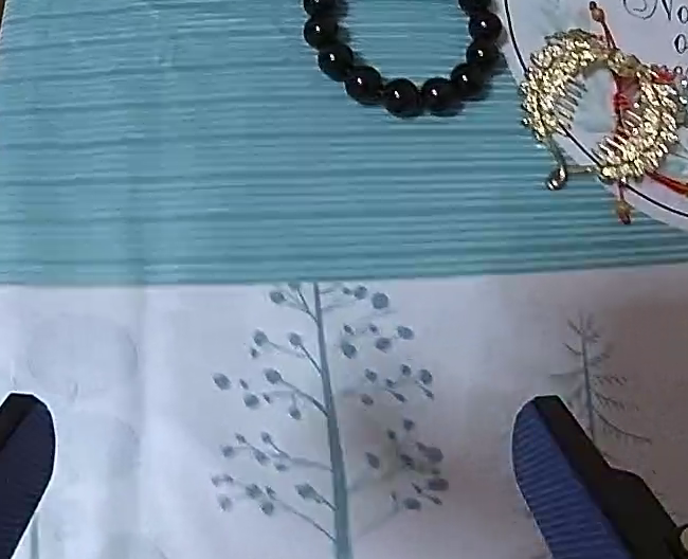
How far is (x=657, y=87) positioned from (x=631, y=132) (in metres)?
0.024

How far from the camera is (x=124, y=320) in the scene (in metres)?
0.237

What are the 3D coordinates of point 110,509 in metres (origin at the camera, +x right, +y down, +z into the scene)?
(-0.085, 0.087, 0.221)

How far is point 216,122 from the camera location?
0.257m

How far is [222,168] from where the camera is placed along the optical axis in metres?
0.253

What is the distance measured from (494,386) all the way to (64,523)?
0.560 ft

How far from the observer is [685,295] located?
256 mm

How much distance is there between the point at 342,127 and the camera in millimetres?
260

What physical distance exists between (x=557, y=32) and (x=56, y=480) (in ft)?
0.949

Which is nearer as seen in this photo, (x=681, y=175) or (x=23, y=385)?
(x=23, y=385)

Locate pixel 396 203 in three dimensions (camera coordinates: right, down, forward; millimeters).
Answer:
(21, -29, 255)

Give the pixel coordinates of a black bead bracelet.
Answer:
(402, 28)

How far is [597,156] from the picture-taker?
266mm

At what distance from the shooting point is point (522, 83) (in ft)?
0.888

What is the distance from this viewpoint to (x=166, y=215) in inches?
9.72

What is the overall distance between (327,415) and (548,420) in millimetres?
136

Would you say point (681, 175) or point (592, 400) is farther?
point (681, 175)
